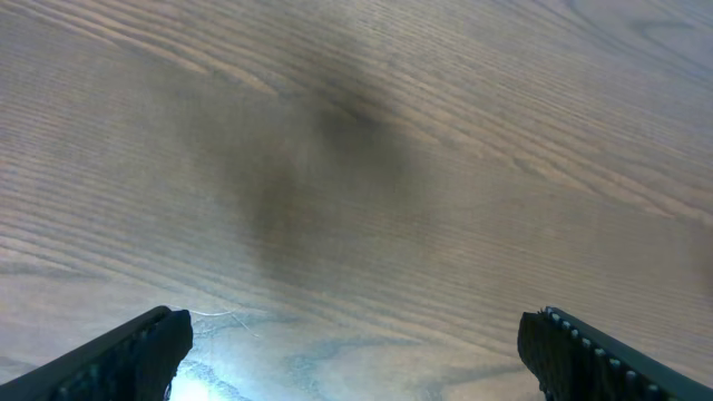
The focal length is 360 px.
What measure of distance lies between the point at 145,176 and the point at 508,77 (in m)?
0.367

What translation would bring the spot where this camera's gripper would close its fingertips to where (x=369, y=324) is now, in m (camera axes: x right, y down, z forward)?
(0.009, 0.068, 0.203)

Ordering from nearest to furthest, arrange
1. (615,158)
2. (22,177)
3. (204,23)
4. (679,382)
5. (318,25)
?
(679,382)
(22,177)
(204,23)
(318,25)
(615,158)

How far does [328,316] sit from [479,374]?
14.2 cm

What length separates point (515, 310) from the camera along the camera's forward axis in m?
0.331

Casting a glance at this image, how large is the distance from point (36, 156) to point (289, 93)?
0.200 meters

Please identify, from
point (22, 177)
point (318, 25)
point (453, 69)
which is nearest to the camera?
point (22, 177)

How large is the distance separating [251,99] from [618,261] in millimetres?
397

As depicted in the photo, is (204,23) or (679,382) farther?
(204,23)

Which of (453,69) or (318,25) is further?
(453,69)

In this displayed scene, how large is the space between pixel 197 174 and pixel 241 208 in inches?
1.77

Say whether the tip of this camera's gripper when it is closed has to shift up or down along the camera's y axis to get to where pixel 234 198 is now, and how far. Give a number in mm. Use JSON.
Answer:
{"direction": "up", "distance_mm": 36}

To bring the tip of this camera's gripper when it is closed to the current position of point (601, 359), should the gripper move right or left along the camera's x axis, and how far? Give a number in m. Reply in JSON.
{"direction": "right", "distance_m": 0.049}

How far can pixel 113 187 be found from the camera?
0.277 metres

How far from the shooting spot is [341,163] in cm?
32.5

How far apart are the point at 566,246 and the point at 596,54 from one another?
9.72 inches

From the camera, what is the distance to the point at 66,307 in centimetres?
25.3

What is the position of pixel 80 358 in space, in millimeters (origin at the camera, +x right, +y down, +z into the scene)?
(-51, 29, 65)

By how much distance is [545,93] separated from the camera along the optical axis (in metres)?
0.399

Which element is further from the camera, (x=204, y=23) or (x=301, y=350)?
(x=204, y=23)

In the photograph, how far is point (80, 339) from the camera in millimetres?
250

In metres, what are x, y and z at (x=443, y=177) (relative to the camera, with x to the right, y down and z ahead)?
(0.081, -0.022, 0.346)

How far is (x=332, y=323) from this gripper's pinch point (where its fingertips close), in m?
0.208

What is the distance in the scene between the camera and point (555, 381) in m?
0.088

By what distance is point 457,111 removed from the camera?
366 mm

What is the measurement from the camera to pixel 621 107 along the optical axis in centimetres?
42.1

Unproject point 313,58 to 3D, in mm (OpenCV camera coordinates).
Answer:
(-43, -135, 342)
